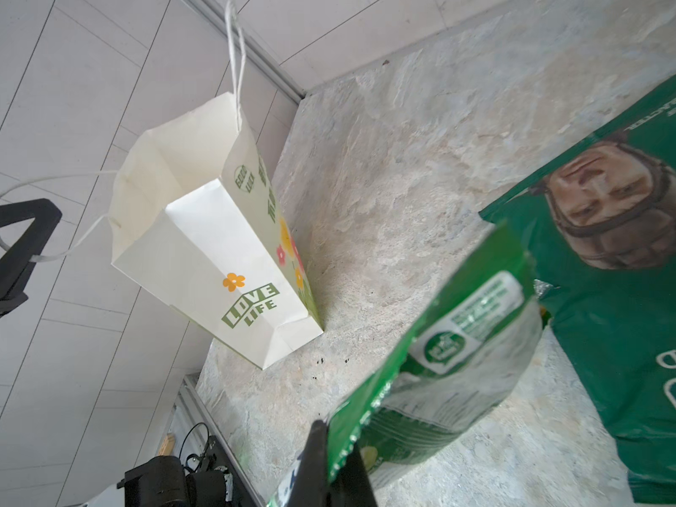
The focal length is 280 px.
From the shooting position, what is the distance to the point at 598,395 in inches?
8.25

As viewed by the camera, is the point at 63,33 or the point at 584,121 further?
the point at 63,33

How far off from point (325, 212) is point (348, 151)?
0.112 metres

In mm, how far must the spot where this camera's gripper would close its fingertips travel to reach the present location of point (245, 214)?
203

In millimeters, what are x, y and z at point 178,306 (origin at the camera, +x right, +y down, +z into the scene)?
(-161, 50, 278)

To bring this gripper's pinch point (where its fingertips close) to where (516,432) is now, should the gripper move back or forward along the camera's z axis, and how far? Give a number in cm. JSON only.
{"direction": "forward", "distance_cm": 15.0}

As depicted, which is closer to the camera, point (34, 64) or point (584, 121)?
point (584, 121)

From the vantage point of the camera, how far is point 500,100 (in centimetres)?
35.8

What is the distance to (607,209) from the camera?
0.775ft

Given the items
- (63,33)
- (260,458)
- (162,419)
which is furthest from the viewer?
(162,419)

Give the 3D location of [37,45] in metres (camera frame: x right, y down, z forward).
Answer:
(-0.492, -0.318, 0.474)

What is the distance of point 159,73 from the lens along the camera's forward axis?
0.584m

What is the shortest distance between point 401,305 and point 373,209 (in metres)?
0.154

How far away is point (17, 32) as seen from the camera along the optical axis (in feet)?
1.509

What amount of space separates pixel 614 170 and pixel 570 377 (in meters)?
0.159

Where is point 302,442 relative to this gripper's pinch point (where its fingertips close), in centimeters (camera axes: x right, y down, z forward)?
(-4.7, 19.4, 29.5)

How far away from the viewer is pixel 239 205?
9.82 inches

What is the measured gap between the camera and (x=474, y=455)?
0.253 metres

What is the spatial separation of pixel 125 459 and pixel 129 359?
23.4cm

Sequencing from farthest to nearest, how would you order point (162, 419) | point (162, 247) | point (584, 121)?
point (162, 419) > point (584, 121) > point (162, 247)

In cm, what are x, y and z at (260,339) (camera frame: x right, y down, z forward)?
(-10.9, 11.3, 38.6)

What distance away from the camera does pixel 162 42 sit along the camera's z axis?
58.1 centimetres

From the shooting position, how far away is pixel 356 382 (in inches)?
14.20

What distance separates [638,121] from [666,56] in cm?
8.0

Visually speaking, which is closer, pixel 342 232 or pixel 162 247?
pixel 162 247

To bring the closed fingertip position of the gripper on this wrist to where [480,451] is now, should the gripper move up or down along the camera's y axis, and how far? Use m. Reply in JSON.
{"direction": "down", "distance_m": 0.112}

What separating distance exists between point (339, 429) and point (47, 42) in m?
0.732
